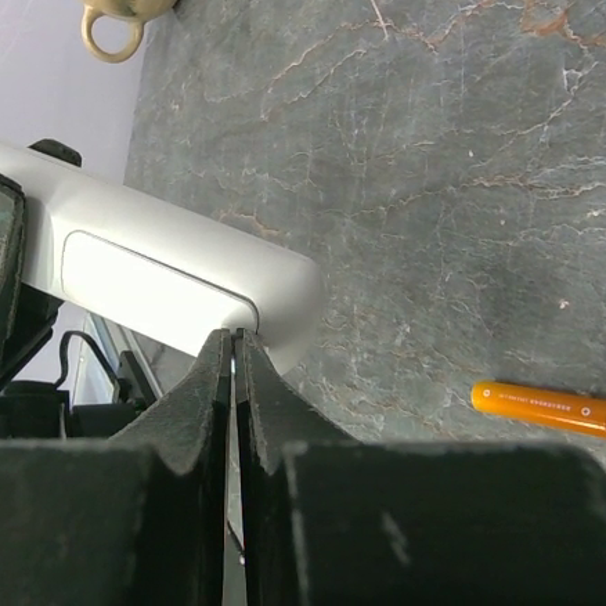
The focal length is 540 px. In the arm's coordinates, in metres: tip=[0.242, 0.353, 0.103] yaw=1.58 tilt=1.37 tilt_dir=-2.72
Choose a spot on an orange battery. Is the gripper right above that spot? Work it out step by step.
Orange battery: pixel (598, 418)
Where the gripper would land: (299, 344)
Offset right in the image ≈ 0.049 m
Offset up in the image ≈ -0.021 m
Image right, in the arm's axes = (cos(yaw), sin(yaw)) = (cos(1.58), sin(1.58)) = (-0.009, 1.000)
Image up, in the arm's axes = (-sin(yaw), cos(yaw)) = (-1.000, -0.009)
Move = offset right × image right + offset up × image up = 0.049 × (-0.009, 1.000) + (-0.021) × (-1.000, -0.009) = (0.021, 0.049) m
Goal = tip + move = (0.242, 0.353) + (0.021, 0.049) = (0.263, 0.402) m
Length of the move = √(0.021² + 0.049²) = 0.053 m
Lined up (within 0.02 m)? 0.053 ≥ 0.02, so no
